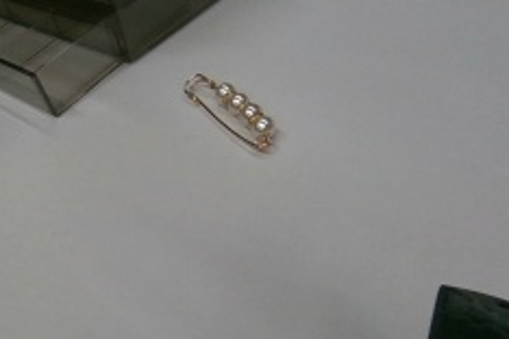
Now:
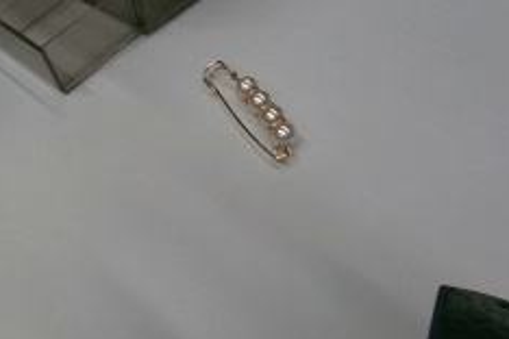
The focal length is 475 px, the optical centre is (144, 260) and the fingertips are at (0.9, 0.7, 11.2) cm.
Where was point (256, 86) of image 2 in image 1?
[234, 90]
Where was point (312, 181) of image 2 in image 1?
[295, 168]
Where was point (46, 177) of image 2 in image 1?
[41, 187]
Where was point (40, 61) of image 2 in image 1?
[32, 90]
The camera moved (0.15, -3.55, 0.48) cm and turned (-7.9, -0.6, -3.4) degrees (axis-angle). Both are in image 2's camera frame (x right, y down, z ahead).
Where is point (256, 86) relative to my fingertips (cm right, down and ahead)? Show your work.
In image 1: (234, 90)
Lens distortion: small
Corrected for the turn = (234, 90) rotated by (7.9, 0.6, 3.4) degrees = (257, 18)
Parallax in y = 18 - 86 = -68 px
Pixels from centre = 18 - 260 = -242 px
Depth = (focal length * move down - pixels from centre * move ahead) / parallax = (475 * (-3.55) - (-242) * 0.48) / (-68) = (-1686.25 - (-116.16)) / (-68) = -1570.09 / (-68) = 23.1 cm
Right of the camera = (x - centre x) * depth / focal length = (256 - 144) * 23.1 / 475 = 5.4 cm
Down from the camera = (y - centre y) * depth / focal length = (86 - 260) * 23.1 / 475 = -8.5 cm
From the fingertips = (right, down, depth) - fingertips = (5.4, -8.5, 23.1) - (0.9, 0.7, 11.2) = (4.5, -9.2, 11.9) cm
Would the fingertips close on that exact spot? no
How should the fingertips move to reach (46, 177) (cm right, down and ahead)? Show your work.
In image 1: (41, 187)
Lens distortion: small
Corrected for the turn = (41, 187) rotated by (7.9, 0.6, 3.4) degrees = (50, 112)
Parallax in y = 112 - 177 = -65 px
Pixels from centre = 112 - 260 = -148 px
Depth = (focal length * move down - pixels from centre * move ahead) / parallax = (475 * (-3.55) - (-148) * 0.48) / (-65) = (-1686.25 - (-71.04)) / (-65) = -1615.21 / (-65) = 24.8 cm
Right of the camera = (x - centre x) * depth / focal length = (46 - 144) * 24.8 / 475 = -5.1 cm
Down from the camera = (y - centre y) * depth / focal length = (177 - 260) * 24.8 / 475 = -4.3 cm
From the fingertips = (right, down, depth) - fingertips = (-5.1, -4.3, 24.8) - (0.9, 0.7, 11.2) = (-6.0, -5.0, 13.6) cm
Would the fingertips close on that exact spot? no
